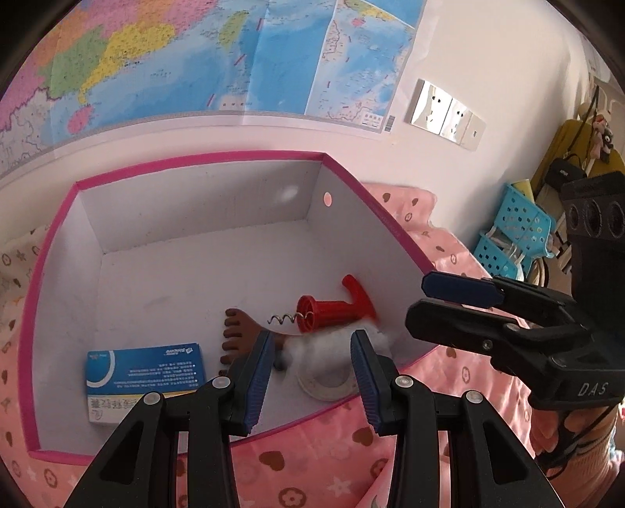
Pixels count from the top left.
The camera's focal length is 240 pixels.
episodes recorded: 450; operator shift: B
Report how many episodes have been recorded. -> 450 episodes
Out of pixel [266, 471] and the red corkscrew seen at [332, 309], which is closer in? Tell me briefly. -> Pixel [266, 471] sits closer.
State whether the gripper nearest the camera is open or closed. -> It is open.
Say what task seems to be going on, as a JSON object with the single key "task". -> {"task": "picking up or placing items in a bin with a hand-held gripper"}
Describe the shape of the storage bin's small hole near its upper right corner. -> The hole is round.
